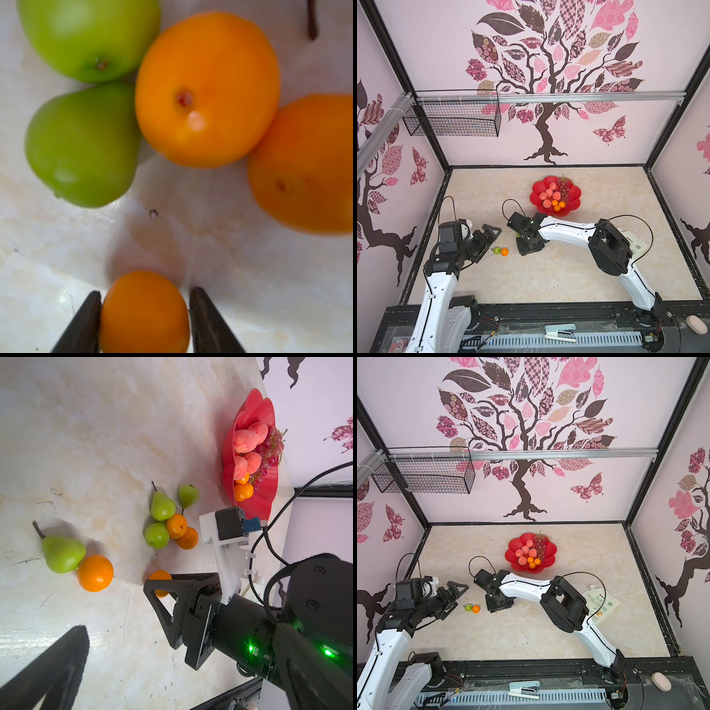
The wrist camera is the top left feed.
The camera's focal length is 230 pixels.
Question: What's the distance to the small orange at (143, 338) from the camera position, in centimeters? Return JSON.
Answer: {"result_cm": 7.1}

